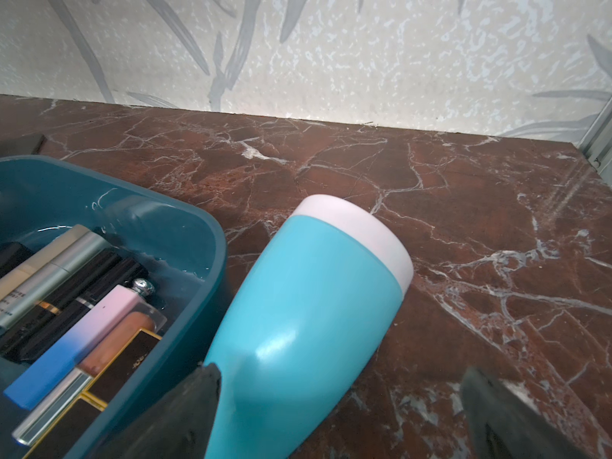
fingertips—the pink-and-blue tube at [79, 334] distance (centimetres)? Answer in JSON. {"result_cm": 17.3}
